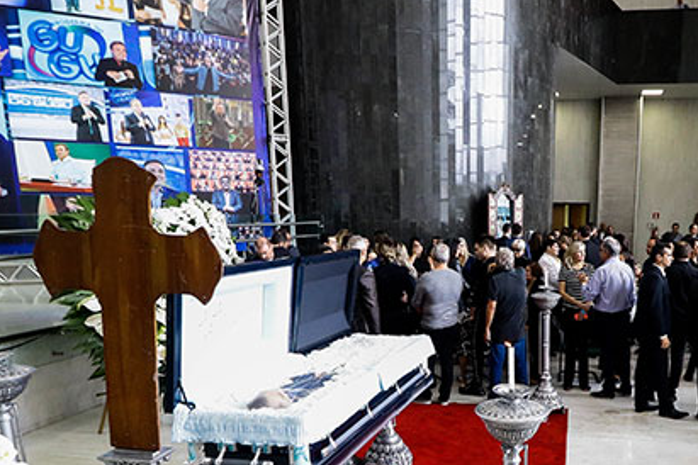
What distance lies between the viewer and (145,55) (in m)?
9.00

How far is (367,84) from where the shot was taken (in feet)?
32.8

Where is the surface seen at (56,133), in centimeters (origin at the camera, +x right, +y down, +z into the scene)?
(-411, -139, 828)

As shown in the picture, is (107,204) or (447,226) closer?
(107,204)

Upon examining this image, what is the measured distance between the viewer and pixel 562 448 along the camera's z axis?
4.68 meters

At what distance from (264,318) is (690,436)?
13.1 ft

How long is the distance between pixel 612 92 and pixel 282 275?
52.4 ft

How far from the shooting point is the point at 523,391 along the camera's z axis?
7.88 ft

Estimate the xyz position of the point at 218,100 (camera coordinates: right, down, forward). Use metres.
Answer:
(-2.16, -2.18, 9.74)

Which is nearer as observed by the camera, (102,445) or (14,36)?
(102,445)

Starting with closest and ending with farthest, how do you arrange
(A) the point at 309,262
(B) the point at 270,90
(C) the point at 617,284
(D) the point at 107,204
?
(D) the point at 107,204 → (A) the point at 309,262 → (C) the point at 617,284 → (B) the point at 270,90

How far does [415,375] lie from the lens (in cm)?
374

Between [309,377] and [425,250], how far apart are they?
24.2ft

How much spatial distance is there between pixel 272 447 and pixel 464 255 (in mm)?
5304

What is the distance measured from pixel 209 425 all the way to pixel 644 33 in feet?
50.2

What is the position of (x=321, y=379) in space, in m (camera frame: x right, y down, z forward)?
(-0.14, 0.76, 3.02)

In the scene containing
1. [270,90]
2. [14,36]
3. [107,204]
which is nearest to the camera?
[107,204]

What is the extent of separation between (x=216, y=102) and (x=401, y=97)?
10.2ft

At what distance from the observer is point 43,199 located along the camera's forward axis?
8.23 metres

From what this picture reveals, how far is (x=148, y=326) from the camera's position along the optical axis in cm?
145

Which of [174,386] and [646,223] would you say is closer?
[174,386]

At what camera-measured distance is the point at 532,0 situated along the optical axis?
1111 centimetres

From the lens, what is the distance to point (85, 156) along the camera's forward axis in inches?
335
